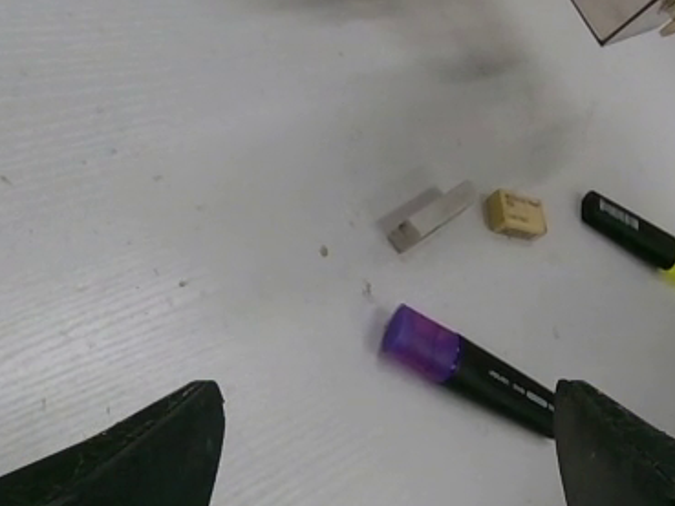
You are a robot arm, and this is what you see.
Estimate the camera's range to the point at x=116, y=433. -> Approx. 0.114 m
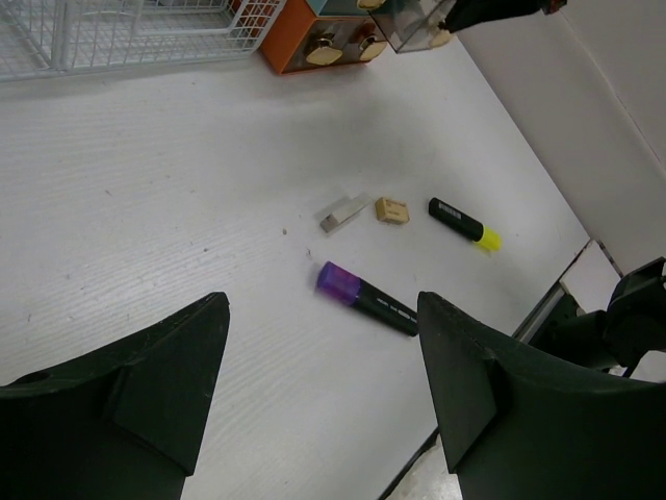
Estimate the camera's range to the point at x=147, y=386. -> Approx. 0.087 m
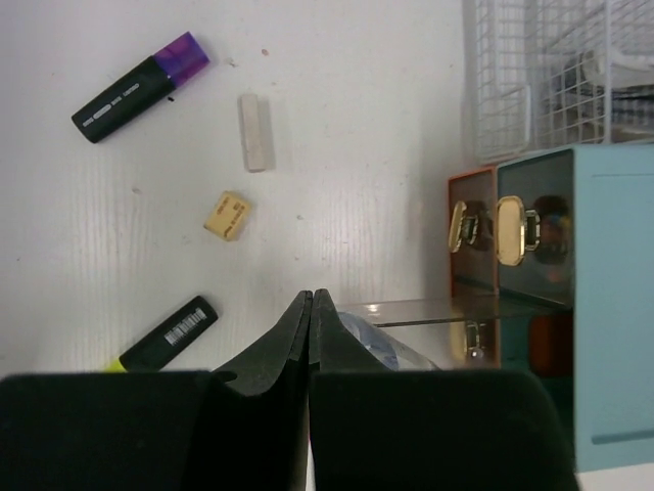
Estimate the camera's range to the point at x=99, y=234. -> Approx. 0.300 m
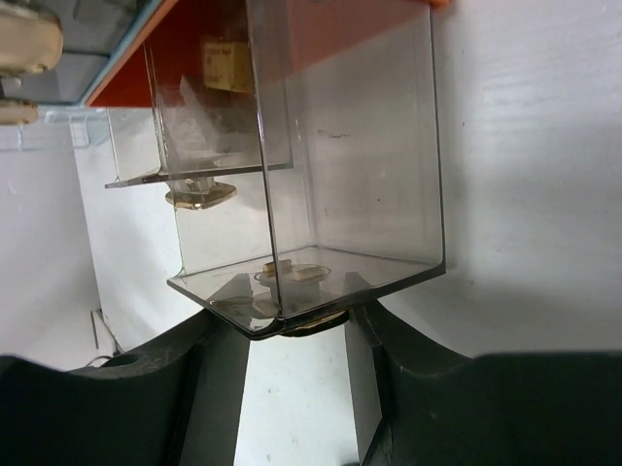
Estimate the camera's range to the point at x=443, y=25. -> Approx. 0.116 m
